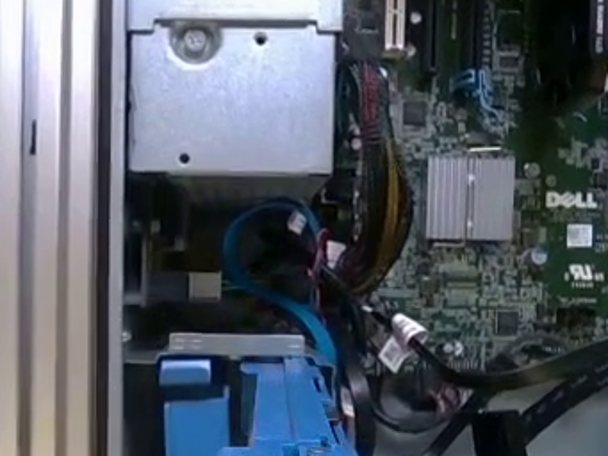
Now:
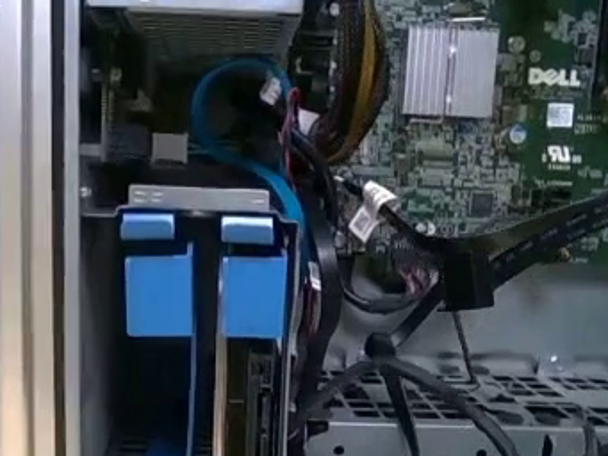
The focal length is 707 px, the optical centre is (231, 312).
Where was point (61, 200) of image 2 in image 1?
[105, 349]
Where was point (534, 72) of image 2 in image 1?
[551, 195]
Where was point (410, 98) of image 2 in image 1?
[433, 224]
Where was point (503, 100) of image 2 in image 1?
[523, 223]
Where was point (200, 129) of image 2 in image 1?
[232, 266]
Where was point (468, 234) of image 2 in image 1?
[495, 354]
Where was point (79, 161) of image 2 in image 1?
[122, 311]
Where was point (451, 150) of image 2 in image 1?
[475, 271]
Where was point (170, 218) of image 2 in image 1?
[207, 363]
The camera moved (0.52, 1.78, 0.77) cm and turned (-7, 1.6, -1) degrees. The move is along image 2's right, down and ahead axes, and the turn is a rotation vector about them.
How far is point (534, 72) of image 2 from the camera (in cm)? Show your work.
Match in image 1: (551, 195)
Lens distortion: small
Without the rotation = (551, 195) rotated by (7, -1.6, 1) degrees = (539, 112)
Disparity in y = 112 - 72 = 40 px
Pixels from centre = 112 - 312 = -200 px
Depth = (focal length * move down - pixels from centre * move ahead) / disparity = (707 * 1.78 - (-200) * 0.77) / 40 = (1258.46 - (-154)) / 40 = 1412.46 / 40 = 35.3 cm
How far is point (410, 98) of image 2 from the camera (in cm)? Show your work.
Match in image 1: (433, 224)
Lens distortion: small
Without the rotation = (433, 224) rotated by (7, -1.6, 1) degrees = (418, 139)
Disparity in y = 139 - 98 = 41 px
Pixels from centre = 139 - 312 = -173 px
Depth = (focal length * move down - pixels from centre * move ahead) / disparity = (707 * 1.78 - (-173) * 0.77) / 41 = (1258.46 - (-133.21)) / 41 = 1391.67 / 41 = 33.9 cm
